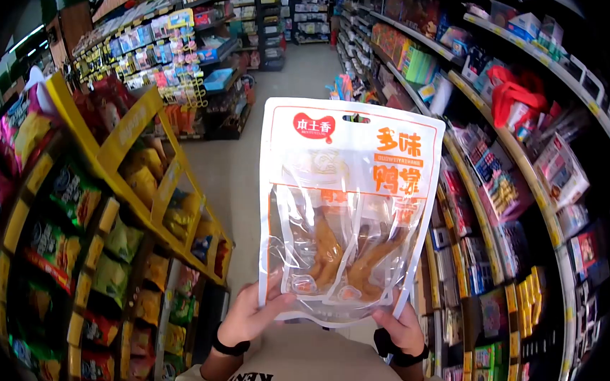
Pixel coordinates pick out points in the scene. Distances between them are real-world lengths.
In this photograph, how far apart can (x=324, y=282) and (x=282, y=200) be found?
0.103 m

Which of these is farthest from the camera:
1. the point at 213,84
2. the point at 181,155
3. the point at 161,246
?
the point at 213,84

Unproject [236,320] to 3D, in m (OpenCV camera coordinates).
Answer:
(-0.083, 0.161, 0.226)

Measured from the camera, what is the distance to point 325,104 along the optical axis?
0.208m

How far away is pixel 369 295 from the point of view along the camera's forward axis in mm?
237

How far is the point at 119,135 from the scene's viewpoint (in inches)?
16.47

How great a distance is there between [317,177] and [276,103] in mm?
87

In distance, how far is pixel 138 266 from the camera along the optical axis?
1.713 feet

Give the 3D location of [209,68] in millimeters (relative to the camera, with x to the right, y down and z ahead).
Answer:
(-900, -1168, 1702)

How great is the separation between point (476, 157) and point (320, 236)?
0.837 m

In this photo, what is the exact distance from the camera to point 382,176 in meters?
0.208

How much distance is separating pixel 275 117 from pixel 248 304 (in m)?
0.213

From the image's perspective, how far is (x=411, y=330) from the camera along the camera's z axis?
8.93 inches

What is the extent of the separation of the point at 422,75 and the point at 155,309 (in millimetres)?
1950

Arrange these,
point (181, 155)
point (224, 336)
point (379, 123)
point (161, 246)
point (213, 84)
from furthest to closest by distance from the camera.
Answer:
point (213, 84) > point (181, 155) > point (161, 246) > point (224, 336) > point (379, 123)

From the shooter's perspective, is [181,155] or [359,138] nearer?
[359,138]

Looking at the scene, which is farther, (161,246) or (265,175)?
(161,246)

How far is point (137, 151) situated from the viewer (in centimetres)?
59.6

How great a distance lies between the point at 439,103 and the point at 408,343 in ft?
3.705

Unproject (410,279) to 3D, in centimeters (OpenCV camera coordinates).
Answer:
(13.1, 10.9, 23.2)

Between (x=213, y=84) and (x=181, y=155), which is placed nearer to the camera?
(x=181, y=155)

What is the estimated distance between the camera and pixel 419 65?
116.7cm

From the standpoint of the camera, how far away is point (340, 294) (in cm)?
23.3
